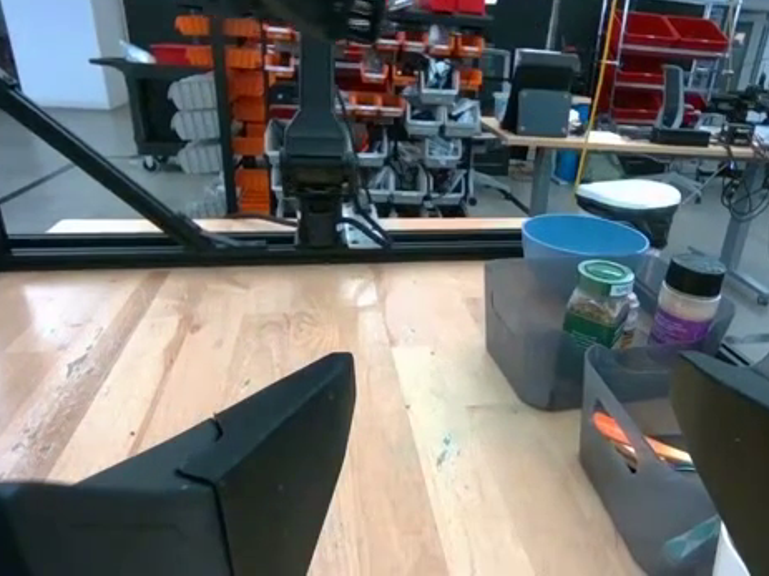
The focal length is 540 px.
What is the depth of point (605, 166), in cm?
397.4
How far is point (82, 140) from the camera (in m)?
0.571
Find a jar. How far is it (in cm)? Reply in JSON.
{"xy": [690, 296], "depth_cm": 43.8}
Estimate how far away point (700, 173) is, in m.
4.842
